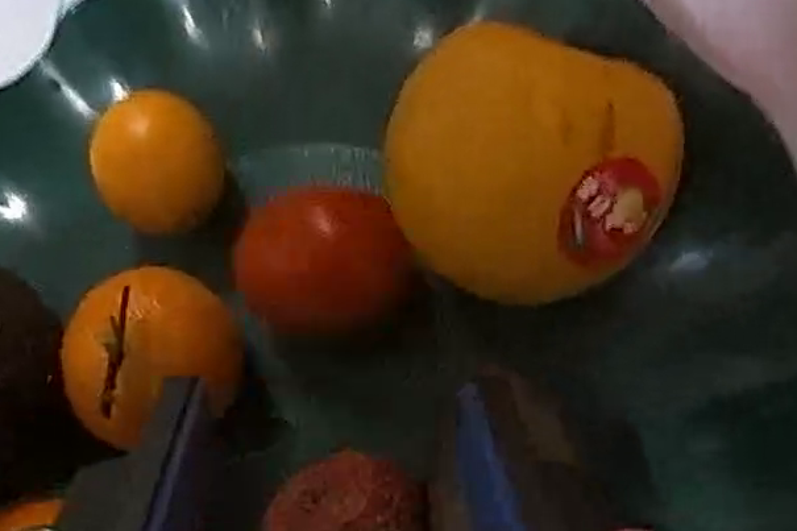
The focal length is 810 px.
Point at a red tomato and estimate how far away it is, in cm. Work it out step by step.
Location: (318, 257)
Edge pixels: (323, 187), (323, 334)
Apparent span = 334 - 187 = 147 px
Physical span ~ 2.9 cm
Depth = focal length * physical span / apparent span = 810 * 2.9 / 147 = 16.0 cm
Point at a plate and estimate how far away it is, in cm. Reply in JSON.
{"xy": [706, 382], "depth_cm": 14.0}
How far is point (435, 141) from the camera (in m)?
0.139
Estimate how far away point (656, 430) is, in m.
0.143
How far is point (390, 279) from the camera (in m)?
0.159
